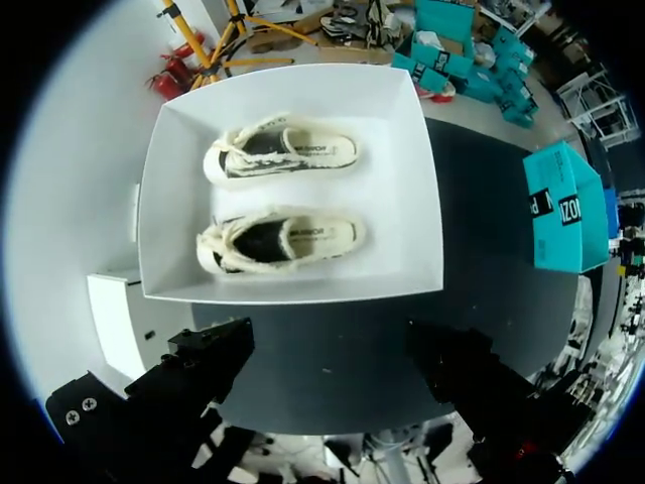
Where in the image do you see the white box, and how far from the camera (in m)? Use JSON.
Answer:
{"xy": [161, 202], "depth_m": 0.239}

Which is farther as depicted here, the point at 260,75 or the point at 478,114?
the point at 478,114

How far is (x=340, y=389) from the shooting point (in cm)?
34.5

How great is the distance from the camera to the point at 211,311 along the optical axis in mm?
342

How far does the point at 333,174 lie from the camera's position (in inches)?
13.31

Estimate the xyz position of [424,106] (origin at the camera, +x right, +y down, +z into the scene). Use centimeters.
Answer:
(62.3, -91.0, 104.8)

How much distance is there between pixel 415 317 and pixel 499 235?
255 mm

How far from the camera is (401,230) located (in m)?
0.33

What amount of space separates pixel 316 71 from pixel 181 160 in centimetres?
25.0

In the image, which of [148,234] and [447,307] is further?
[447,307]

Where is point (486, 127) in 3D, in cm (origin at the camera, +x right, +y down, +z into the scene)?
(115.4, -87.6, 104.4)

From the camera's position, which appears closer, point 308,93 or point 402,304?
point 308,93

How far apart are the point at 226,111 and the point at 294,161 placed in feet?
0.52

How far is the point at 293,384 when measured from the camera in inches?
13.58

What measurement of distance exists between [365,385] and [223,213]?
1.360 ft

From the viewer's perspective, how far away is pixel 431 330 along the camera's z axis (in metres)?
0.09

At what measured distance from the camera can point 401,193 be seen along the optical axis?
0.32 m

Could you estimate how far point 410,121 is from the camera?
238mm
